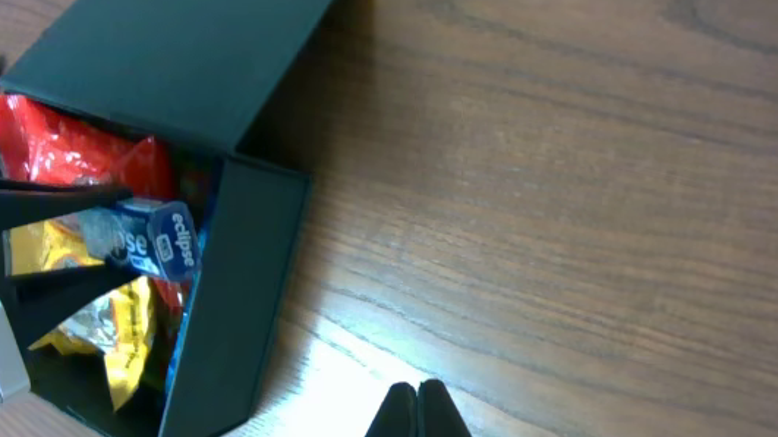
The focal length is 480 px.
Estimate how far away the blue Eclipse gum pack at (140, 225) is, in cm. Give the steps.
True span ≈ 3.7 cm
Opposite edges: (137, 270), (142, 200)
Apparent span = √((142 - 137)² + (270 - 200)²) = 70 px
Distance from the camera = focal length × true span / apparent span = 480 × 3.7 / 70 = 25.4 cm
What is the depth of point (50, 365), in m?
0.331
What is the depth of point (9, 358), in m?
0.166
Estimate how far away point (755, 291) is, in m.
0.235
